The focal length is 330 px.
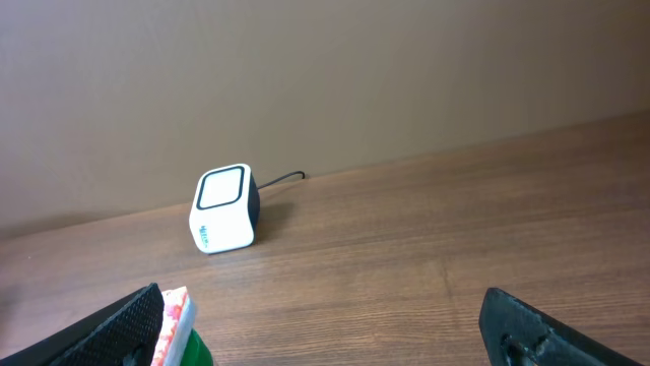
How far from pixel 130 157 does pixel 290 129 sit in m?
0.33

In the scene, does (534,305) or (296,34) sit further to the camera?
(296,34)

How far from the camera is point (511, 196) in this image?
0.43m

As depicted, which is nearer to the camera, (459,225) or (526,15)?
(459,225)

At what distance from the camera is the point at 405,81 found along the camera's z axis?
560mm

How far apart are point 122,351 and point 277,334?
0.884 ft

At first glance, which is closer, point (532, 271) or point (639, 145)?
point (532, 271)

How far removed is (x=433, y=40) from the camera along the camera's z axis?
52.9cm

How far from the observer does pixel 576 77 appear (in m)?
0.54

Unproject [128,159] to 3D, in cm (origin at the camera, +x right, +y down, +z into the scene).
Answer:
(-39.1, -4.6, 66.1)

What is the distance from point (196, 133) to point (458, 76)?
0.48 metres

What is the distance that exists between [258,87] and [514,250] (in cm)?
46.0

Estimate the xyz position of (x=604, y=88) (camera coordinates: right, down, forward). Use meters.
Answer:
(0.474, -0.156, 0.546)

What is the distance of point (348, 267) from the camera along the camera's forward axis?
1.268 feet

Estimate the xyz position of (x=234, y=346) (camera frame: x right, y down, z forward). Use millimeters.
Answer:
(-87, 162, 324)

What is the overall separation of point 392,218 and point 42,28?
0.66m

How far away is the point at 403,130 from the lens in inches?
23.57

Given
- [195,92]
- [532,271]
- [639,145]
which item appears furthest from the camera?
[195,92]

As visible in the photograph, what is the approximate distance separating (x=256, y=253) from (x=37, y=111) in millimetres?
541

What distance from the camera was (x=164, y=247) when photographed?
0.54m

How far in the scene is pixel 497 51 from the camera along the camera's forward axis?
530 mm

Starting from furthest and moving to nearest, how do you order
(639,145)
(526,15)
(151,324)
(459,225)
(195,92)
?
(195,92) > (526,15) > (639,145) > (459,225) > (151,324)

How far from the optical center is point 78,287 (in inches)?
19.39
